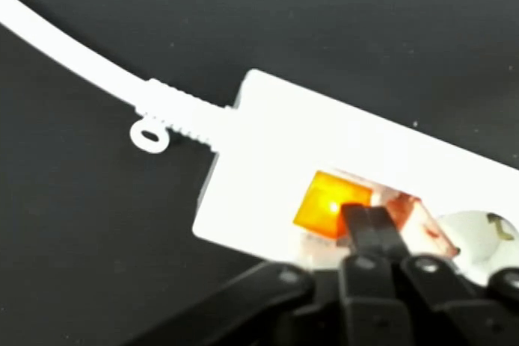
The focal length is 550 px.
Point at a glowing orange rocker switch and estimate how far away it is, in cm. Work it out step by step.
Position in the image: (324, 203)
Endpoints: (320, 236), (346, 180)
Span in the image = √((346 - 320)² + (236 - 180)²) = 62 px
Actual span ≈ 1.9 cm
Distance from the camera = focal length × actual span / span in the image = 550 × 1.9 / 62 = 16.9 cm
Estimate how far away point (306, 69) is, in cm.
19.0
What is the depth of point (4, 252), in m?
0.23
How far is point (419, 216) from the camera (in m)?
0.17
